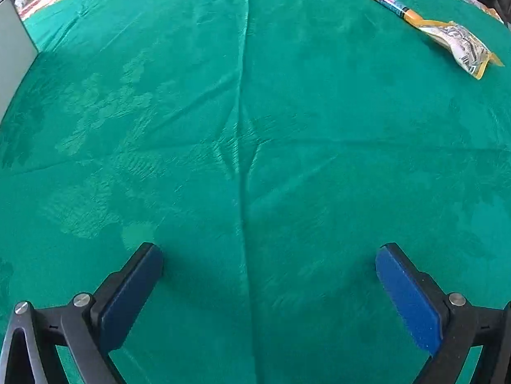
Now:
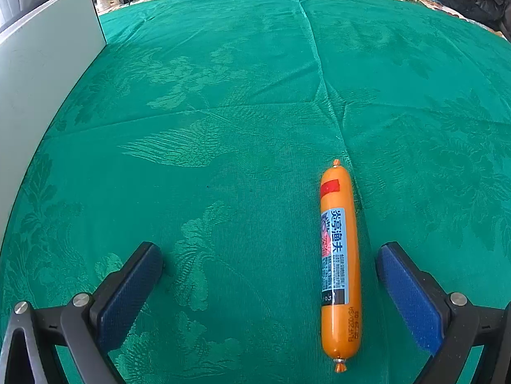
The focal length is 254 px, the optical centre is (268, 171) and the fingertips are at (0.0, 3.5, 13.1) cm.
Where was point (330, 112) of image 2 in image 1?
[233, 160]
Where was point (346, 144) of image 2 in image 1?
[244, 212]
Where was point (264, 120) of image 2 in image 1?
[154, 174]
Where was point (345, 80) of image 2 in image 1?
[270, 100]
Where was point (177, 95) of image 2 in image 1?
[79, 135]
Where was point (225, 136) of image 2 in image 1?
[113, 198]
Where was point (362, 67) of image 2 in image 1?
[300, 75]
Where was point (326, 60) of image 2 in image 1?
[251, 68]
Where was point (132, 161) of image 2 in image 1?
[41, 222]
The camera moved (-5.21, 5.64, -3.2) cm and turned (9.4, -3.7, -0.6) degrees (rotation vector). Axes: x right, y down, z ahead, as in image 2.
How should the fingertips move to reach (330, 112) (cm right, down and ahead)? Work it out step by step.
Same point in image 1: (233, 160)
Lens distortion: small
With the camera's turn undone = (233, 160) rotated by (-9.4, 3.7, 0.6) degrees = (249, 201)
Shift in y = 201 − 112 = 89 px
Pixels from centre = 201 − 171 = 30 px
Depth = (focal length × move down − pixels from centre × move ahead) / shift = (254 × 5.64 − 30 × (-3.2)) / 89 = (1432.56 − (-96)) / 89 = 1528.56 / 89 = 17.2 cm
Right of the camera ≈ 4.4 cm
Down from the camera ≈ -4.2 cm
From the fingertips = (right, down, depth) − fingertips = (4.4, -4.2, 17.2) − (0.0, 3.5, 13.1) = (4.4, -7.7, 4.1) cm
Is that point where the fingertips would close? no
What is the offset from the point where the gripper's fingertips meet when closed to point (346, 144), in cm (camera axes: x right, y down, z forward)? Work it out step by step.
Same point in image 1: (244, 212)
Lens distortion: small
With the camera's turn undone = (244, 212) rotated by (-9.4, 3.7, 0.6) degrees = (259, 256)
Shift in y = 256 − 144 = 112 px
Pixels from centre = 256 − 171 = 85 px
Depth = (focal length × move down − pixels from centre × move ahead) / shift = (254 × 5.64 − 85 × (-3.2)) / 112 = (1432.56 − (-272)) / 112 = 1704.56 / 112 = 15.2 cm
Right of the camera ≈ 4.9 cm
Down from the camera ≈ -1.7 cm
From the fingertips = (right, down, depth) − fingertips = (4.9, -1.7, 15.2) − (0.0, 3.5, 13.1) = (4.9, -5.2, 2.1) cm
Is that point where the fingertips would close? no
